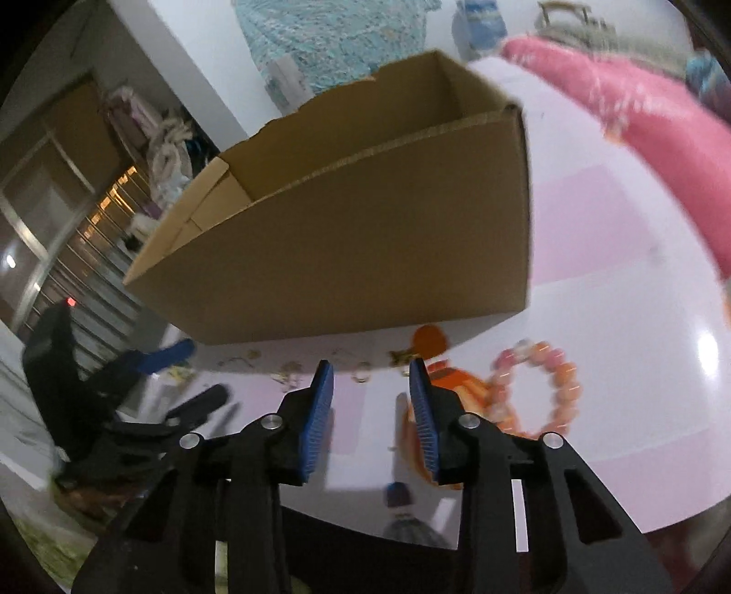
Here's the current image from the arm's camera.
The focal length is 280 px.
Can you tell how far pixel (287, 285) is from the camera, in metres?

0.143 metres

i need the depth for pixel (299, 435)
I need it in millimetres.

73 millimetres

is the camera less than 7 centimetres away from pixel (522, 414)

no

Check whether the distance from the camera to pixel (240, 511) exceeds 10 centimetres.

no

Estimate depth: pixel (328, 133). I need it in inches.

10.4 inches

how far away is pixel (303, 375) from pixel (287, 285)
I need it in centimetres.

6.3 centimetres

